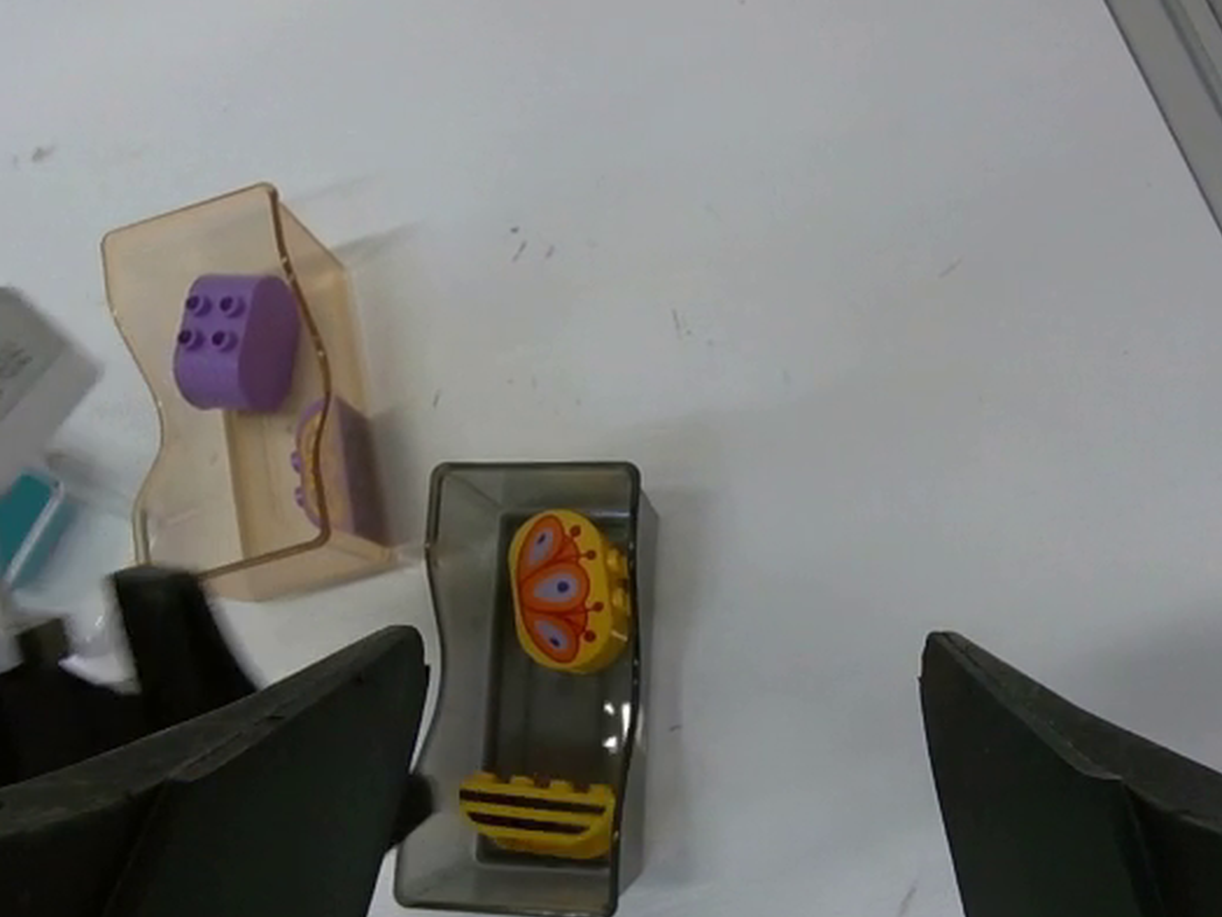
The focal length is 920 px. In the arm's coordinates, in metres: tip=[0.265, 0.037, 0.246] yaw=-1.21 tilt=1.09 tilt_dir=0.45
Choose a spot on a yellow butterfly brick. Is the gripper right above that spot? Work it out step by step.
Yellow butterfly brick: pixel (567, 593)
Spot straight below the gripper: (785, 699)
Error right in the picture: about -0.081 m
Error up in the picture: about 0.039 m
Picture right, in the arm's axes = (cos(yaw), sin(yaw)) = (cos(-1.21), sin(-1.21)) = (0.353, -0.936)
Picture up, in the arm's axes = (-sin(yaw), cos(yaw)) = (0.936, 0.353)
Move = error right * picture right + error up * picture up = -0.081 * (0.353, -0.936) + 0.039 * (0.936, 0.353) = (0.008, 0.090) m
Target = tip + move = (0.265, 0.037) + (0.008, 0.090) = (0.273, 0.127) m
Distance to move = sqrt(0.008^2 + 0.090^2) = 0.090 m
Lined up (within 0.02 m)? 0.090 >= 0.02, so no
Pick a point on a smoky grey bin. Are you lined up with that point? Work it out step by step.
Smoky grey bin: pixel (556, 724)
Spot straight below the gripper: (785, 699)
Error right in the picture: about -0.095 m
Error up in the picture: about -0.010 m
Picture right, in the arm's axes = (cos(yaw), sin(yaw)) = (cos(-1.21), sin(-1.21)) = (0.353, -0.936)
Picture up, in the arm's axes = (-sin(yaw), cos(yaw)) = (0.936, 0.353)
Move = error right * picture right + error up * picture up = -0.095 * (0.353, -0.936) + (-0.010) * (0.936, 0.353) = (-0.043, 0.085) m
Target = tip + move = (0.265, 0.037) + (-0.043, 0.085) = (0.222, 0.122) m
Distance to move = sqrt((-0.043)^2 + 0.085^2) = 0.095 m
Lined up (within 0.02 m)? 0.095 >= 0.02, so no
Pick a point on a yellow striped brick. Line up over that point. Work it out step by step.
Yellow striped brick: pixel (535, 808)
Spot straight below the gripper: (785, 699)
Error right in the picture: about -0.091 m
Error up in the picture: about -0.041 m
Picture right, in the arm's axes = (cos(yaw), sin(yaw)) = (cos(-1.21), sin(-1.21)) = (0.353, -0.936)
Picture up, in the arm's axes = (-sin(yaw), cos(yaw)) = (0.936, 0.353)
Move = error right * picture right + error up * picture up = -0.091 * (0.353, -0.936) + (-0.041) * (0.936, 0.353) = (-0.070, 0.071) m
Target = tip + move = (0.265, 0.037) + (-0.070, 0.071) = (0.195, 0.108) m
Distance to move = sqrt((-0.070)^2 + 0.071^2) = 0.100 m
Lined up before moving (within 0.02 m)? 0.100 >= 0.02, so no
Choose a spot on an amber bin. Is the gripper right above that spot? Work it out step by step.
Amber bin: pixel (206, 484)
Spot straight below the gripper: (785, 699)
Error right in the picture: about -0.270 m
Error up in the picture: about 0.099 m
Picture right, in the arm's axes = (cos(yaw), sin(yaw)) = (cos(-1.21), sin(-1.21)) = (0.353, -0.936)
Picture up, in the arm's axes = (-sin(yaw), cos(yaw)) = (0.936, 0.353)
Move = error right * picture right + error up * picture up = -0.270 * (0.353, -0.936) + 0.099 * (0.936, 0.353) = (-0.003, 0.288) m
Target = tip + move = (0.265, 0.037) + (-0.003, 0.288) = (0.262, 0.325) m
Distance to move = sqrt((-0.003)^2 + 0.288^2) = 0.288 m
Lined up (within 0.02 m)? 0.288 >= 0.02, so no
